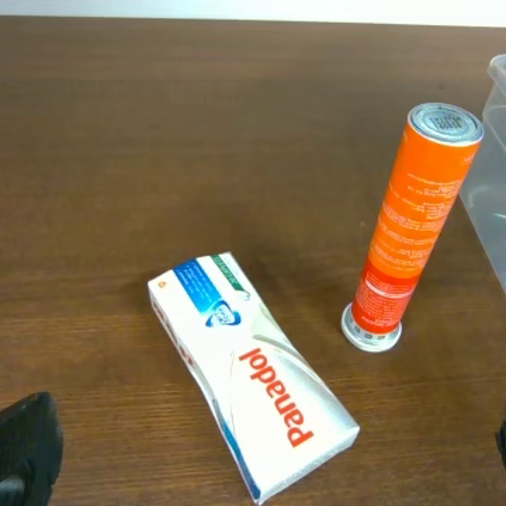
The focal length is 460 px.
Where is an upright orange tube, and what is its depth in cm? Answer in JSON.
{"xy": [413, 222], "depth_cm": 18.5}
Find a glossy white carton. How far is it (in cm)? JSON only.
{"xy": [252, 378], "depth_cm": 20.7}
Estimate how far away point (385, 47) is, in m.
0.535
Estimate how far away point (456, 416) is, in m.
0.236
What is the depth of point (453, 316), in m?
0.279
